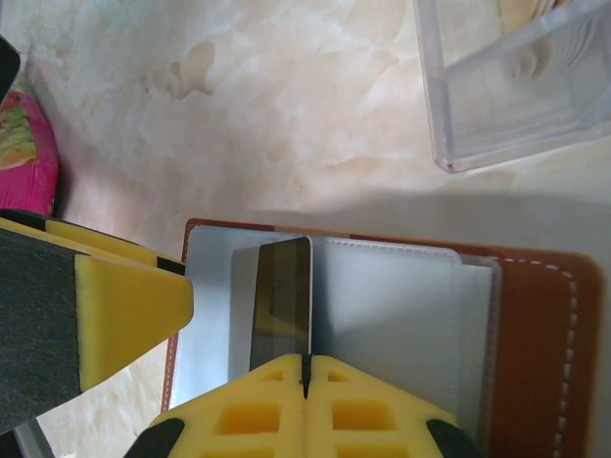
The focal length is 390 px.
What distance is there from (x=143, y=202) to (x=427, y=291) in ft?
0.562

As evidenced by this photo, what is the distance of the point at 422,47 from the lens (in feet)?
0.358

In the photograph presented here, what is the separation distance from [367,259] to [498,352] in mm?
41

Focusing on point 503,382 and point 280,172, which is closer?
point 503,382

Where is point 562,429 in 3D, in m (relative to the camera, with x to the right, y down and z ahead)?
(0.054, 0.042, 0.080)

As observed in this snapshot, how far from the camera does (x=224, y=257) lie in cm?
15.1

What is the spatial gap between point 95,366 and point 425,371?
0.084 meters

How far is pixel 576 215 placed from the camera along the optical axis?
8.3 cm

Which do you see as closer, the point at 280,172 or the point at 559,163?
the point at 559,163

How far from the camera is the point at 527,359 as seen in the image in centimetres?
8.4

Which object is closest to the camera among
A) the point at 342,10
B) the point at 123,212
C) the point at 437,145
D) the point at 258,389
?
the point at 258,389

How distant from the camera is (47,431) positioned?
0.974 feet

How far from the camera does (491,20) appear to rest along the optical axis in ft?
0.319

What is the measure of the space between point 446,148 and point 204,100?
0.401 feet

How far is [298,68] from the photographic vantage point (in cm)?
14.1

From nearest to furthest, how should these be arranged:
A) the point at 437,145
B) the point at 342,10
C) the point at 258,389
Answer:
the point at 258,389
the point at 437,145
the point at 342,10

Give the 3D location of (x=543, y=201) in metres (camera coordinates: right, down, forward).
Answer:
(0.054, -0.006, 0.087)

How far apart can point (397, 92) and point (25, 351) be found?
12.0 cm

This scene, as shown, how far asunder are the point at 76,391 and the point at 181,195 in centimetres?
10.9

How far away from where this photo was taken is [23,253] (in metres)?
0.093

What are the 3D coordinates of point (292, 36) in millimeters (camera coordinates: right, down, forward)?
(-5, -72, 144)

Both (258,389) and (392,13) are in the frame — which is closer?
(258,389)

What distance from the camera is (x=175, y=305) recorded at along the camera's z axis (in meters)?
0.121
